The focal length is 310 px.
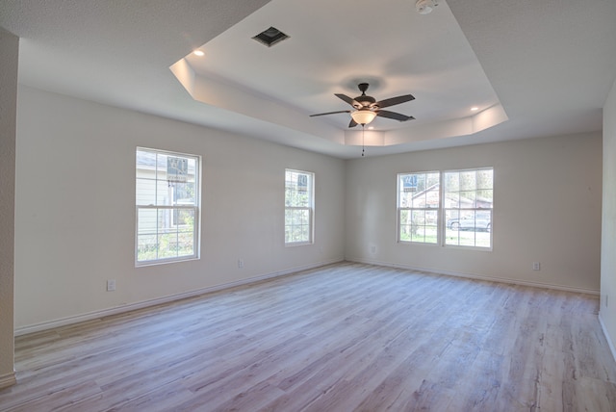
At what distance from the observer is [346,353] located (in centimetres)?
274

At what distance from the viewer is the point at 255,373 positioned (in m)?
2.40

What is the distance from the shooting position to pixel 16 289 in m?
3.01

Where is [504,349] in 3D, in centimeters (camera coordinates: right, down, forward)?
(179, 131, 284)

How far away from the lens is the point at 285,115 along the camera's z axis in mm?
4562

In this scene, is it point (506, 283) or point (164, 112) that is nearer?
point (164, 112)

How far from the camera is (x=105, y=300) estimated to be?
3.59m

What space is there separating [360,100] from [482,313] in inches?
116

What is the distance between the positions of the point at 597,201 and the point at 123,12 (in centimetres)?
624

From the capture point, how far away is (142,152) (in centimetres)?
401

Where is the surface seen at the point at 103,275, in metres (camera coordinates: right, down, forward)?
(-2.35, 0.80, 3.59)

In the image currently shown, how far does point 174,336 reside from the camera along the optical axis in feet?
10.00

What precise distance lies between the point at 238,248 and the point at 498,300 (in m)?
3.89

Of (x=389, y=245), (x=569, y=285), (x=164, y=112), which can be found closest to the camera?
(x=164, y=112)

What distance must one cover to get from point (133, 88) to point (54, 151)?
1.08 metres

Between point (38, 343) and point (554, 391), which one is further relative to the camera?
point (38, 343)

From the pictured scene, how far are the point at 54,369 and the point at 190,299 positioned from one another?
185cm

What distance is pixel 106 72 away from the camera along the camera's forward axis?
2789 mm

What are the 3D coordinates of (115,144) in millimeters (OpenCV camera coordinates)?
(-2267, -722, 3689)

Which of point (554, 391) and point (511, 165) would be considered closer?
point (554, 391)

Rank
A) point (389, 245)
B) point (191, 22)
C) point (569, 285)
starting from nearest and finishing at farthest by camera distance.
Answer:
point (191, 22) → point (569, 285) → point (389, 245)

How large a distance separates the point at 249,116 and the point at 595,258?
5.48 m

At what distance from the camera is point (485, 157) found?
559 centimetres
